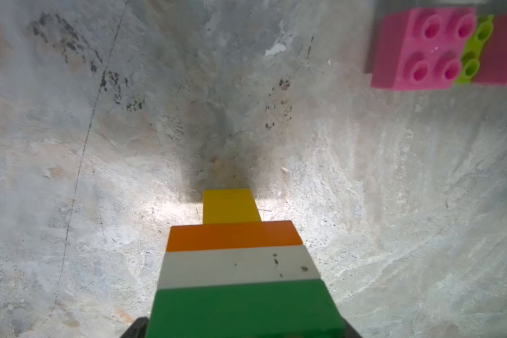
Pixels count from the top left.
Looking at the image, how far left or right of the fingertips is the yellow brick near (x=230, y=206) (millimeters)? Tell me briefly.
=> Looks like 5 mm left.
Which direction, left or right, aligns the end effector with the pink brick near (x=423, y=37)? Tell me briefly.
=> From what I can see, right.
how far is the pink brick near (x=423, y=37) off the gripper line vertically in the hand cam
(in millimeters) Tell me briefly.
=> A correction of 98 mm up.
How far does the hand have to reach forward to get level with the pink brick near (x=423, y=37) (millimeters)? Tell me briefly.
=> The pink brick near (x=423, y=37): 61 mm.
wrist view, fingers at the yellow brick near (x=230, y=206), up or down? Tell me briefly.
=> Up in the wrist-cam view.
